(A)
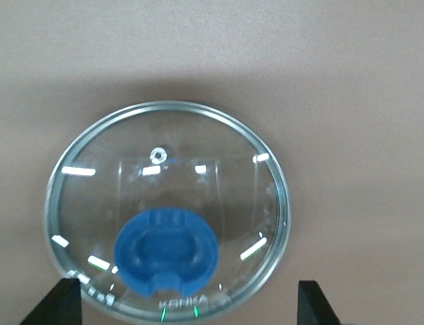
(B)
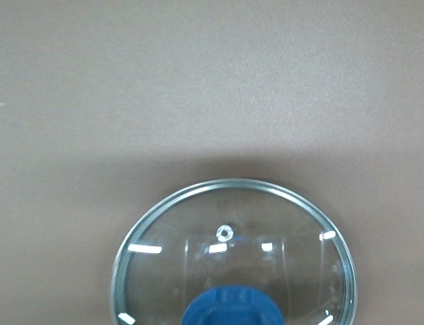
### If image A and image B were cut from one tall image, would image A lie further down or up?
down

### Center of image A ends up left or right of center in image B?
right

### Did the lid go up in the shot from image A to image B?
no

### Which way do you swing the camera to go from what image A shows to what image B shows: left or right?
left

